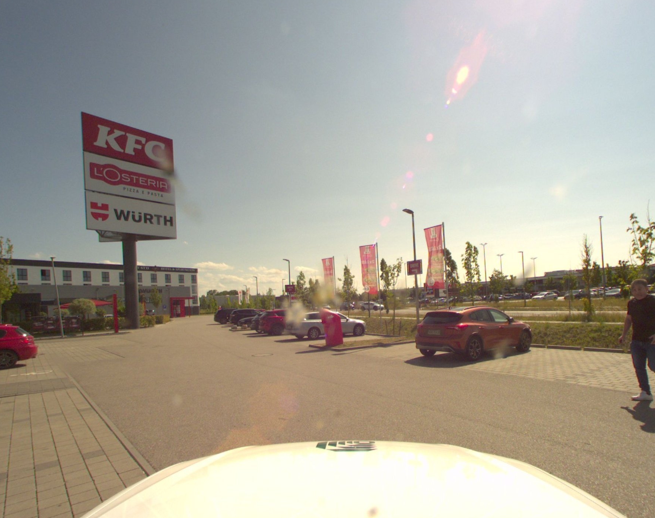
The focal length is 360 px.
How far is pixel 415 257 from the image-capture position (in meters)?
16.9

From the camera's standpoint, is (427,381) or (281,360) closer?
(427,381)

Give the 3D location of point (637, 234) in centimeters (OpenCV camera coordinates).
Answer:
(1171, -88, 1333)

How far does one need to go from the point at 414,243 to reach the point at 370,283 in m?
12.3

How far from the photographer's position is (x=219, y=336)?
23.7 metres

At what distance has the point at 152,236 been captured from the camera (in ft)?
123

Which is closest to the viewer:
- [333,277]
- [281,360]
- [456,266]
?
[281,360]

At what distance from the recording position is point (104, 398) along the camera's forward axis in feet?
21.6

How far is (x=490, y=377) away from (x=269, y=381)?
4.69 meters

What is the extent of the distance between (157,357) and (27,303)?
96.8ft

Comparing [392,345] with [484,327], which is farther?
[392,345]

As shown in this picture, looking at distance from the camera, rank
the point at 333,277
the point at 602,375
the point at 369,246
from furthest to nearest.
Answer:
the point at 333,277 → the point at 369,246 → the point at 602,375

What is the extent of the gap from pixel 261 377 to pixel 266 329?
14.3 meters

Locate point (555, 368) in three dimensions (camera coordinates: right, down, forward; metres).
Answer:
(5.23, 2.46, 7.78)

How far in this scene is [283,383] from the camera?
293 inches

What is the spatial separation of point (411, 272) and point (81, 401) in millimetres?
13597

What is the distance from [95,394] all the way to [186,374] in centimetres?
222

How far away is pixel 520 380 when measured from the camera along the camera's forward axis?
676cm

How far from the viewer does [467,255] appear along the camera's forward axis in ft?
63.2

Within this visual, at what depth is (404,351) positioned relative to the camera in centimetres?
1205

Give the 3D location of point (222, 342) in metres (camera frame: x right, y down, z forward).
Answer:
(-5.61, 4.44, 19.12)

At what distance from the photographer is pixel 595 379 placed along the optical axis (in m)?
6.58

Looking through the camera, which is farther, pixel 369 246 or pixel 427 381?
pixel 369 246
